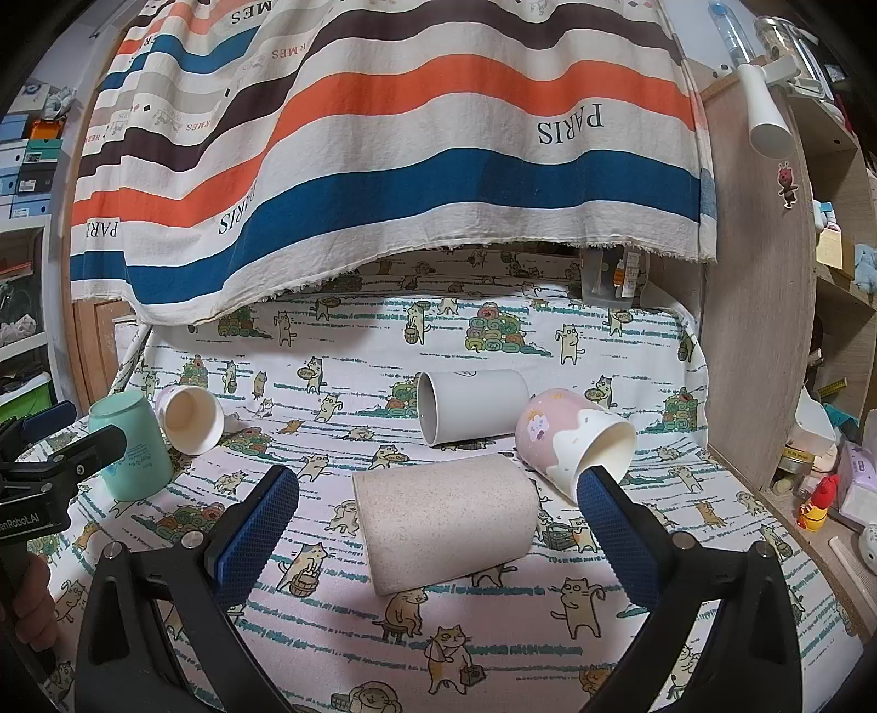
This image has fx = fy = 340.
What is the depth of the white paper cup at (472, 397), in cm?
36.0
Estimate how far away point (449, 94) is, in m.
0.289
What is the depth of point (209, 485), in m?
0.260
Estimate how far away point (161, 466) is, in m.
0.242
